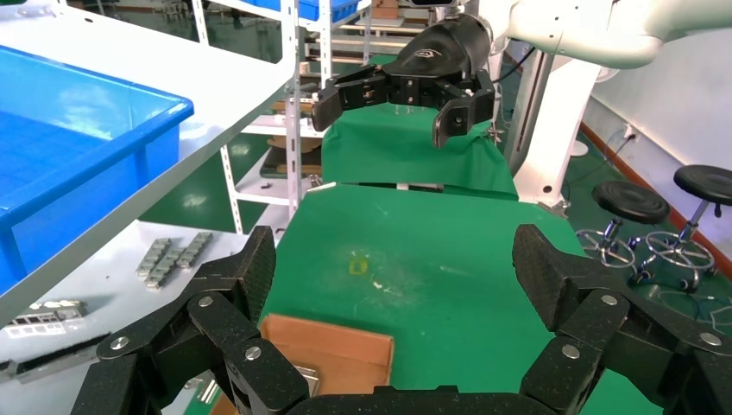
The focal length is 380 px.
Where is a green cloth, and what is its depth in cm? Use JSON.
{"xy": [380, 150], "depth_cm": 135.3}
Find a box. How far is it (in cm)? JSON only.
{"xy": [349, 354], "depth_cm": 51.1}
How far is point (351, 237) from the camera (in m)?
0.740
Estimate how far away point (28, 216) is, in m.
0.228
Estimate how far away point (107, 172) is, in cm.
29.1
